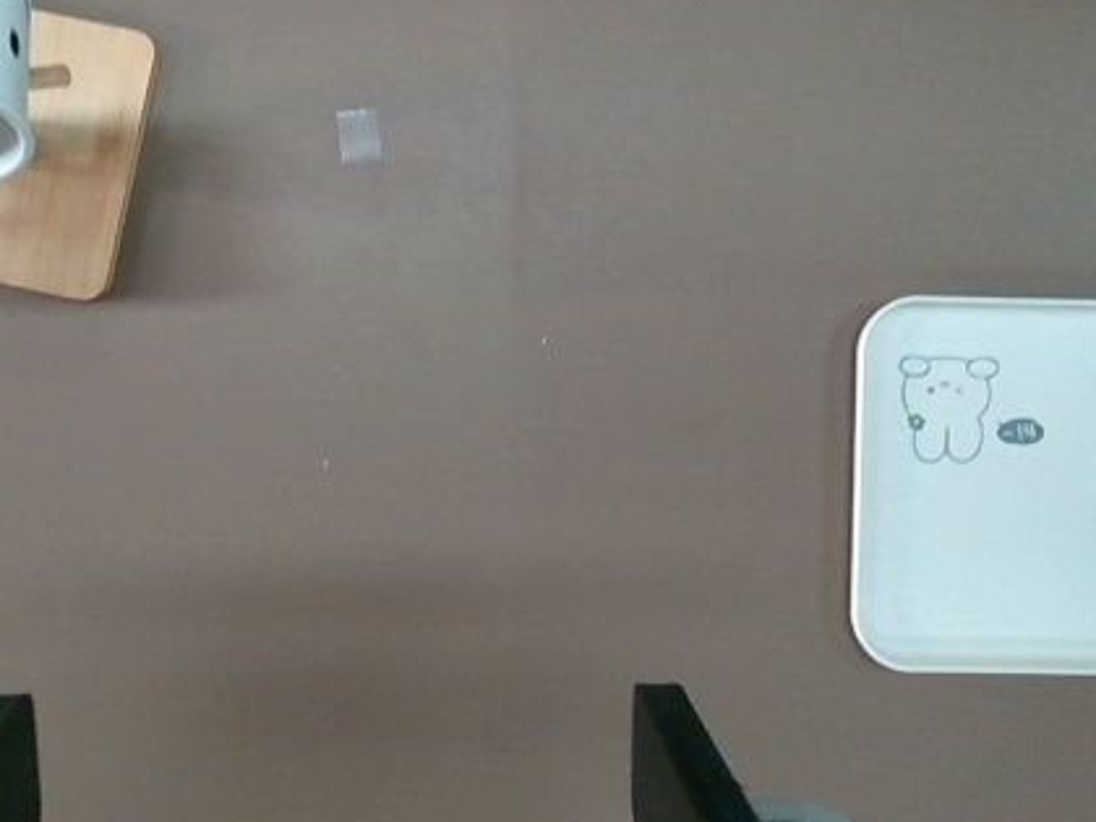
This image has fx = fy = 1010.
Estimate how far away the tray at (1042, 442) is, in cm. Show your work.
True size ~ 21.9 cm
Opposite edges: (1040, 673), (1047, 300)
Apparent size = sqrt((1047 - 1040)**2 + (673 - 300)**2) = 373 px
Distance = focal length * true size / apparent size = 1010 * 21.9 / 373 = 59.3 cm
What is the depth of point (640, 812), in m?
0.144
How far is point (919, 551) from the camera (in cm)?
59.3
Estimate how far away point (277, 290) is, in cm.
59.5
